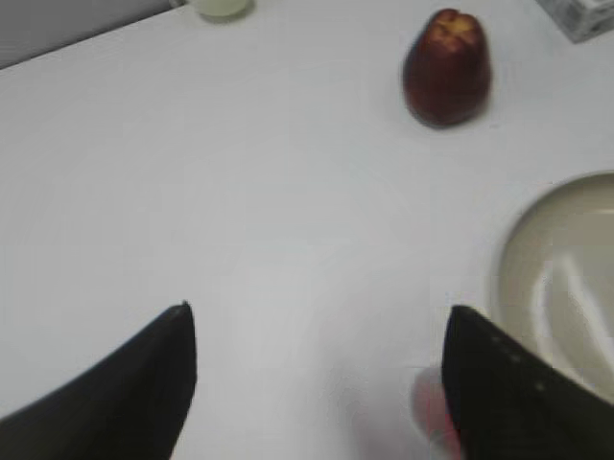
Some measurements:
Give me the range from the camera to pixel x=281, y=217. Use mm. 367 millimetres
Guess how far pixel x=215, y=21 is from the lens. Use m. 0.440 metres
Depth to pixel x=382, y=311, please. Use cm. 33.6 centimetres
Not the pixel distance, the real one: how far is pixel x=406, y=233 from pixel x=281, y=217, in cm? 9.6 centimetres
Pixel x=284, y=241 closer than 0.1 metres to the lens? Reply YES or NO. NO
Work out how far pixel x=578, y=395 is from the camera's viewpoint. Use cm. 7.9 centimetres
